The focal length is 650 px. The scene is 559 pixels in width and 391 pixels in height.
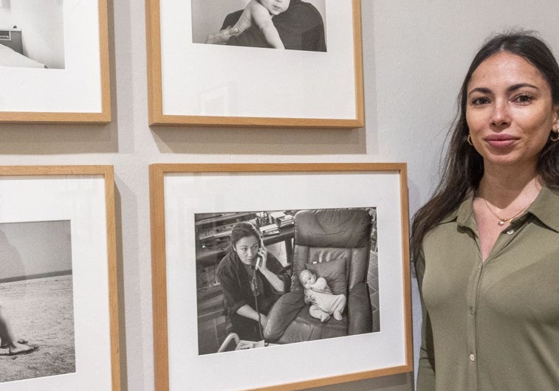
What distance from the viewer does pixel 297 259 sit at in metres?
1.16

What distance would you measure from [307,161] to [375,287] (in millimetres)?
275

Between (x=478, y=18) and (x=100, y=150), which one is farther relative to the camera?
(x=478, y=18)

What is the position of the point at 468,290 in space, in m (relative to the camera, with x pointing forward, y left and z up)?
(1.10, -0.32, -0.16)

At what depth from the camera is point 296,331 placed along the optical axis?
3.82ft

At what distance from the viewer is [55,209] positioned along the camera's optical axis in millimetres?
993

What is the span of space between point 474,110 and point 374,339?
0.47 m

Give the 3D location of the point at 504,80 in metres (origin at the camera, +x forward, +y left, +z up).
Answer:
(1.08, -0.38, 0.20)

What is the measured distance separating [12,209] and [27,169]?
0.20ft

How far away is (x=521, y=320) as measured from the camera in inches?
41.0

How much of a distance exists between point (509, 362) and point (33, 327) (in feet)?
2.48

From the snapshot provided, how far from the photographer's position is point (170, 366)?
1075 mm

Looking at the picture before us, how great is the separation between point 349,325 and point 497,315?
0.27 meters

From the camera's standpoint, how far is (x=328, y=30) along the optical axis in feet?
3.84

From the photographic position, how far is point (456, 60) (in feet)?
4.28

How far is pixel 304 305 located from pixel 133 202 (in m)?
0.36

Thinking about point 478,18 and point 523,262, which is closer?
point 523,262

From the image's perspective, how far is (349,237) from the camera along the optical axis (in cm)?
120

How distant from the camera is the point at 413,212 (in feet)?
4.23

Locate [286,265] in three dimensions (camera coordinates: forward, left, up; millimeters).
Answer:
(1158, -14, -125)
